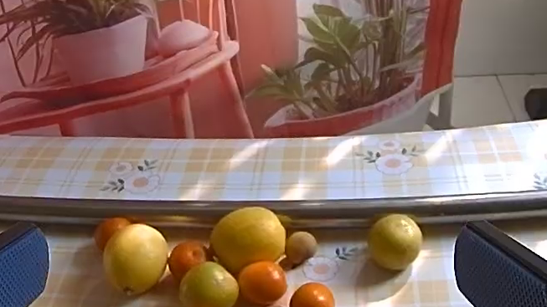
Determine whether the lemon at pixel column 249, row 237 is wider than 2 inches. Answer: yep
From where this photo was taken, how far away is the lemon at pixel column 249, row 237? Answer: approximately 20 inches
